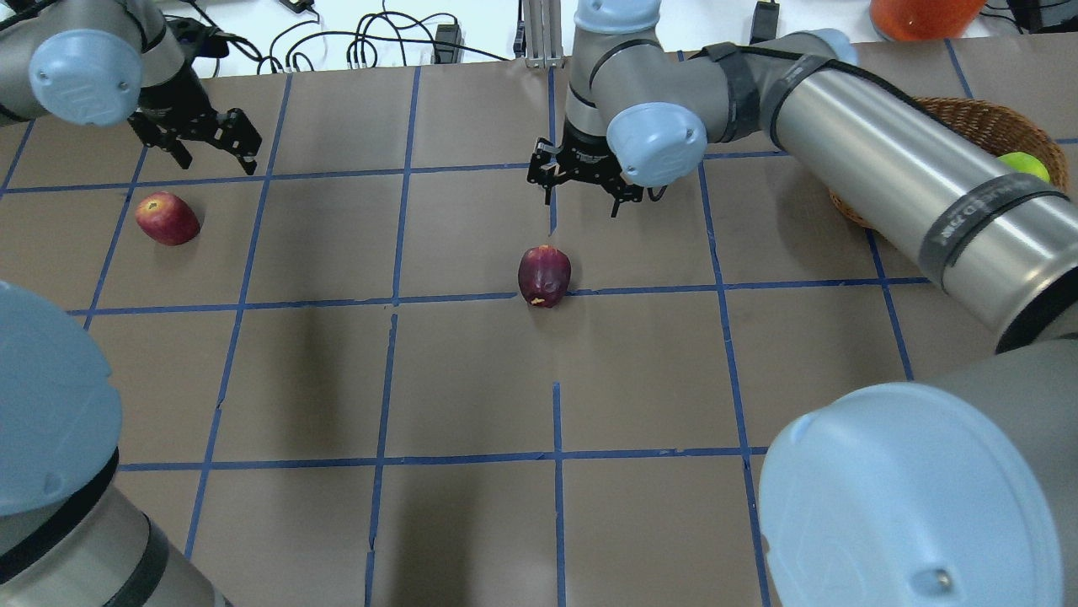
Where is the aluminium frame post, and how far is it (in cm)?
(542, 18), 97.6 cm
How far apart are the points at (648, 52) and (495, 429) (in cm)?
51.0
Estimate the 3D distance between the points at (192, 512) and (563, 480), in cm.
49.6
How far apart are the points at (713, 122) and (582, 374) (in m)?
0.424
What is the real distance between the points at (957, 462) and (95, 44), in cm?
66.2
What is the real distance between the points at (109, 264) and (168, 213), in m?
0.150
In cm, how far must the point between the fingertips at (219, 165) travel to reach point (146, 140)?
8.7
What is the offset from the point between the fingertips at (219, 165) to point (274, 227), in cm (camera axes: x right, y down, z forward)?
1.0, 6.6, 14.4
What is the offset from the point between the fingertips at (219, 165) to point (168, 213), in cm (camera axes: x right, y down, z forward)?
-13.1, 5.2, 9.5
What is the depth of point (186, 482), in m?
0.800
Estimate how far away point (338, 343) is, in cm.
86.8
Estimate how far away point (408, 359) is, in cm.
85.6
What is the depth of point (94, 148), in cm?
105.2
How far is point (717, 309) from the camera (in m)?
0.861
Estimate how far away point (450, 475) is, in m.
0.781
